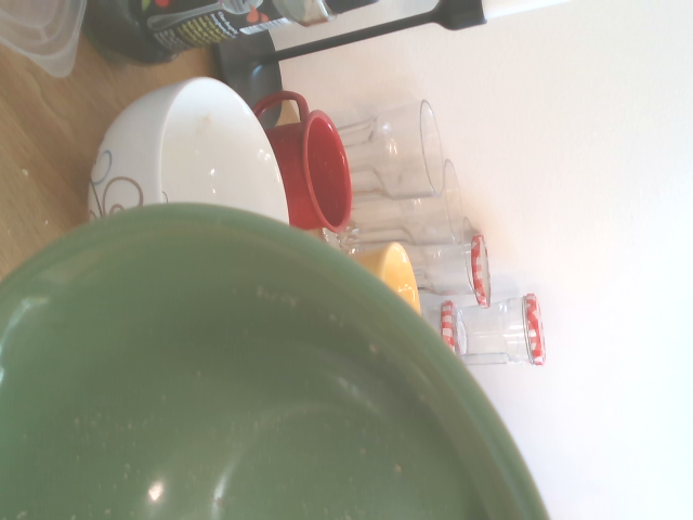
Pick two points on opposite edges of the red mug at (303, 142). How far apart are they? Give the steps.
True size ≈ 10.8 cm
Edges: (287, 91), (331, 230)
Size in pixels = sqrt((331 - 287)^2 + (230 - 91)^2) = 146 px
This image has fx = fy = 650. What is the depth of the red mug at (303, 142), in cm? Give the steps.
Distance from the camera = focal length * true size / size in pixels = 650 * 10.8 / 146 = 48.1 cm
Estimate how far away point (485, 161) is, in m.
0.651
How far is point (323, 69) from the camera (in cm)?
64.4
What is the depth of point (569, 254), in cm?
67.3
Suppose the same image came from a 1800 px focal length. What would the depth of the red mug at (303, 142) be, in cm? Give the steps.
Distance from the camera = focal length * true size / size in pixels = 1800 * 10.8 / 146 = 133.2 cm
